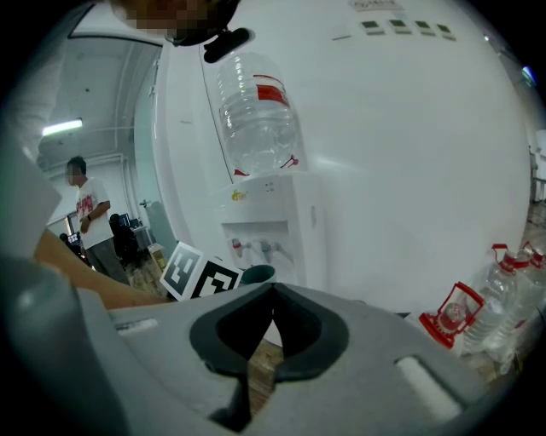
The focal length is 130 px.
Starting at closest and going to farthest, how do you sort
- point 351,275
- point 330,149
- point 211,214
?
point 330,149 < point 351,275 < point 211,214

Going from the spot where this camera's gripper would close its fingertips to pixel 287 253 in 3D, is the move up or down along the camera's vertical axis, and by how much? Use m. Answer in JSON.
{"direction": "down", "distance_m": 0.046}

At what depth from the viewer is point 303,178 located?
0.999 feet

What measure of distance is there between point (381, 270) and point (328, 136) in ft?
1.964

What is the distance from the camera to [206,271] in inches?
5.36

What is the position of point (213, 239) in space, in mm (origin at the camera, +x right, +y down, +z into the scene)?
(-443, 160, 894)

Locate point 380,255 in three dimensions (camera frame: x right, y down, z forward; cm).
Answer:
(44.2, 15.8, 43.6)

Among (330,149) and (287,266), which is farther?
(330,149)

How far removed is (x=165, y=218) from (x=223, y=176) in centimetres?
49.6

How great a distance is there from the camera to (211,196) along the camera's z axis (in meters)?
0.397

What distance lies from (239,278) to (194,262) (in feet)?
0.211

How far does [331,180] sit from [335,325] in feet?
1.653

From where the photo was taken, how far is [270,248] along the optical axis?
0.332 meters

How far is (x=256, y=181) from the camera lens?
0.290 metres

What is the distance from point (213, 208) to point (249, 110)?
1.045 feet

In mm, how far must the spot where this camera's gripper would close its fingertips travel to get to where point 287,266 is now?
279

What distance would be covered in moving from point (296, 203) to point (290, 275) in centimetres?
22.8

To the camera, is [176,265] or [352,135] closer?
[176,265]

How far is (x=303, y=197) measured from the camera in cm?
30.0

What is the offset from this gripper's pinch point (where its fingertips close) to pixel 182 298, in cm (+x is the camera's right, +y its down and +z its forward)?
(-9.3, 3.6, 0.4)

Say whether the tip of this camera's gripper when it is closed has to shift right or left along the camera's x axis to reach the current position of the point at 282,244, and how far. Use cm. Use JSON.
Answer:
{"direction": "right", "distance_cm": 3.2}

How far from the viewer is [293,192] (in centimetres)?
25.9

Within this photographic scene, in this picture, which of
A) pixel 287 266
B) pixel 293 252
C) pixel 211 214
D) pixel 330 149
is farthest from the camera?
pixel 211 214

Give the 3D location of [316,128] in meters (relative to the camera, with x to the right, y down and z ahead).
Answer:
(0.166, -0.353, 0.431)

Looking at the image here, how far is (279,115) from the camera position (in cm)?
31.3

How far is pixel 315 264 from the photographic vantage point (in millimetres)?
385

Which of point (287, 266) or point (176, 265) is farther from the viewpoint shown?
point (287, 266)
